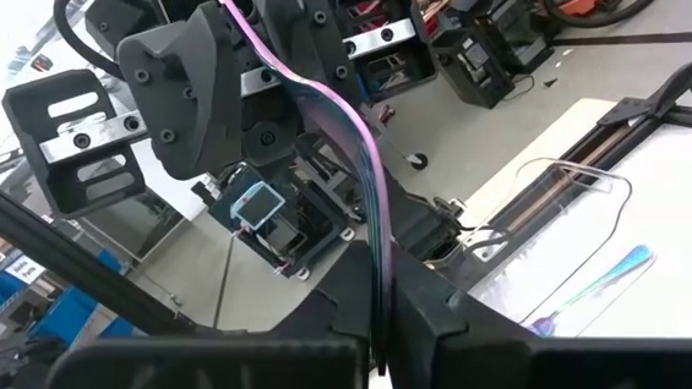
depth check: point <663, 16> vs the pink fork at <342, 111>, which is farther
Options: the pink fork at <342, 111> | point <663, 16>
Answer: point <663, 16>
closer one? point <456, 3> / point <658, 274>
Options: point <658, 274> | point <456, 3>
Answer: point <658, 274>
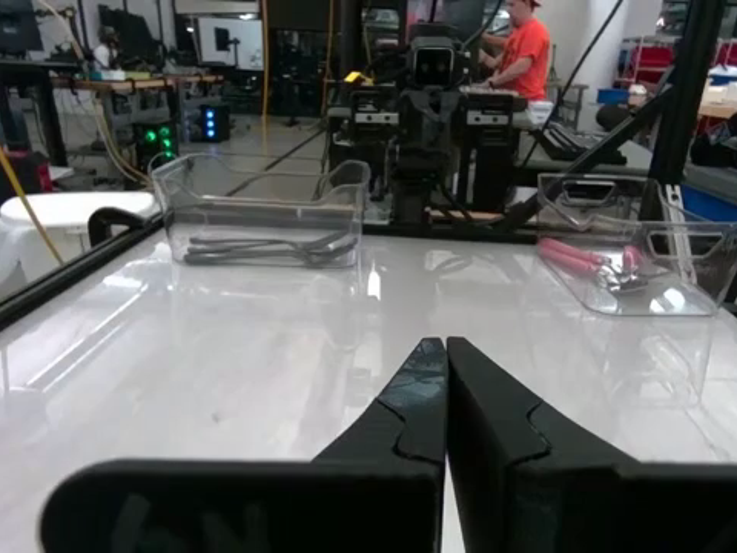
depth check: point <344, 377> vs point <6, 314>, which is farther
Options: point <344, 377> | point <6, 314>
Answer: point <6, 314>
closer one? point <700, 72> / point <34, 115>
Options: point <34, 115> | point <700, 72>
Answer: point <700, 72>
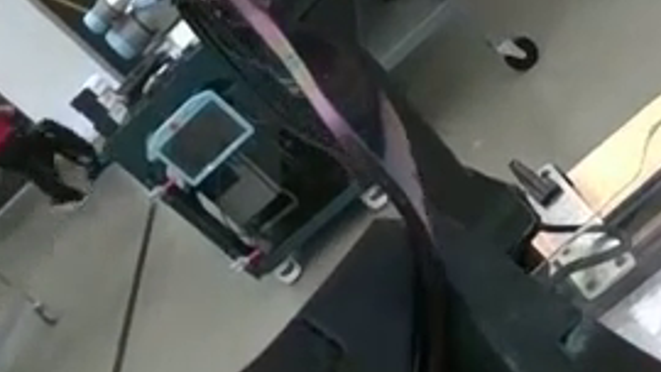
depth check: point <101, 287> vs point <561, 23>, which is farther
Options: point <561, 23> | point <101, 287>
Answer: point <101, 287>
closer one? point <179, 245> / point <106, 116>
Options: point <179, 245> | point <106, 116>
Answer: point <106, 116>
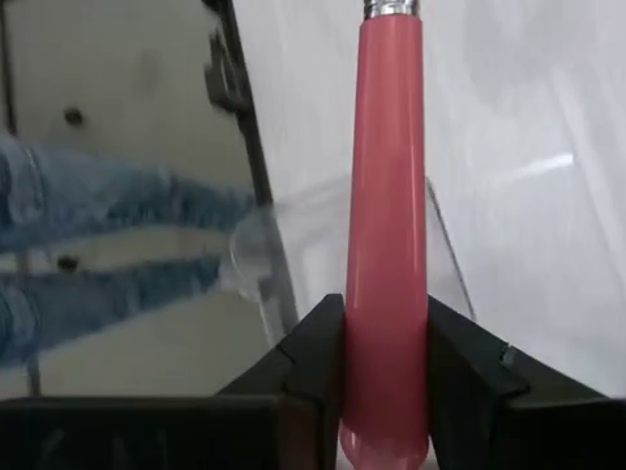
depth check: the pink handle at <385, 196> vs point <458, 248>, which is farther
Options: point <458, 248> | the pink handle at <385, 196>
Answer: point <458, 248>
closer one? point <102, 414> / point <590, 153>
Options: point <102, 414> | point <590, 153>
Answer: point <102, 414>
